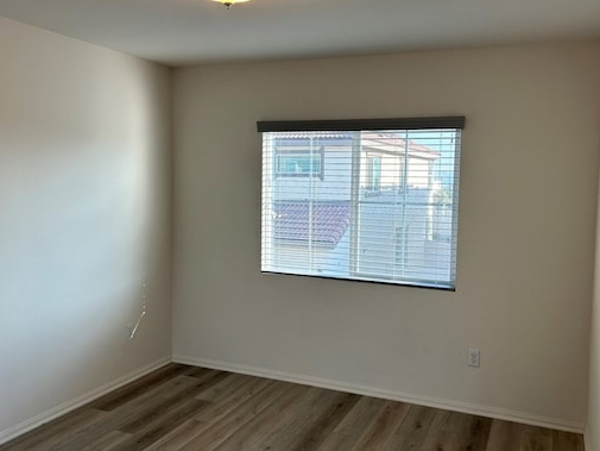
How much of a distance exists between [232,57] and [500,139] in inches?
75.1

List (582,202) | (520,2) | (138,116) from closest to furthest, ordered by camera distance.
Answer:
(520,2)
(582,202)
(138,116)

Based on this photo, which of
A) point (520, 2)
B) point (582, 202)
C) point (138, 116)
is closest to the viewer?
point (520, 2)

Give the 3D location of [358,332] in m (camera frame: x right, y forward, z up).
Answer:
(0.41, 3.90, -0.75)

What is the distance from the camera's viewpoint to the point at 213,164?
4.26 metres

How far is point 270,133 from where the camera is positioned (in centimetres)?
409

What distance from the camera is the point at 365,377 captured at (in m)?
3.91

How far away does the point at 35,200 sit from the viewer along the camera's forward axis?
3.23 meters

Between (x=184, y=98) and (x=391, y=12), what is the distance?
82.1 inches

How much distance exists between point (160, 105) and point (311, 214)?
4.76 feet

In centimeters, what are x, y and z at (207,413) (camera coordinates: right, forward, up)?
(-59, 356, -120)

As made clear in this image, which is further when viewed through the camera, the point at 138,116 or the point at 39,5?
the point at 138,116

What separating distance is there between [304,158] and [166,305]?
1644 millimetres

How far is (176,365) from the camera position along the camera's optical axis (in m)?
4.45

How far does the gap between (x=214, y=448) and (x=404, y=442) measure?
42.7 inches

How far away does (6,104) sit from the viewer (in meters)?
3.01

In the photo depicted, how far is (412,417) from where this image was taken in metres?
3.54

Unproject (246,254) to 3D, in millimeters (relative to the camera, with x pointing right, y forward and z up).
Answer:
(-408, 4214, -217)

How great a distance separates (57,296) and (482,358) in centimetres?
272

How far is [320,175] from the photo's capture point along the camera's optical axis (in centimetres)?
396

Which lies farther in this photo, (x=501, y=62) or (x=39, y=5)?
(x=501, y=62)

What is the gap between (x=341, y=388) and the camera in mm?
3973

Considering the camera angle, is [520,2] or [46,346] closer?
[520,2]
